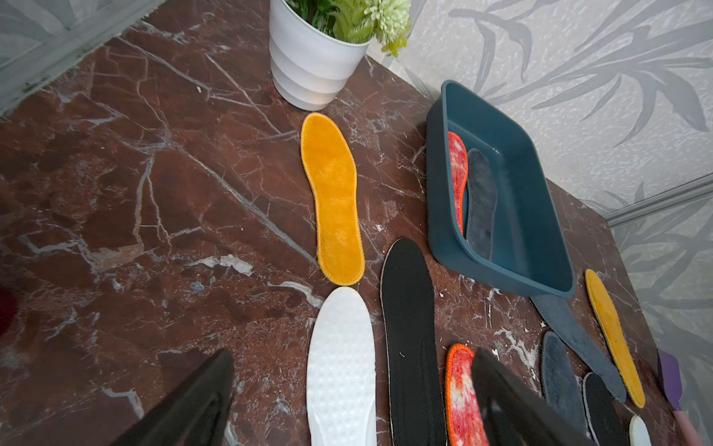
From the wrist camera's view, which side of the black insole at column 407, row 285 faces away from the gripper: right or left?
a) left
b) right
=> b) right
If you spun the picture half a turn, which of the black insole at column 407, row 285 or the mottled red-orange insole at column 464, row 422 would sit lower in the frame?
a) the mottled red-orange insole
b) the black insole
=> b) the black insole
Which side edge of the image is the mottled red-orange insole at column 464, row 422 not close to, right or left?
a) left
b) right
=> a) left
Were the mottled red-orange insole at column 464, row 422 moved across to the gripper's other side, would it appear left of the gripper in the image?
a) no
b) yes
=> b) yes
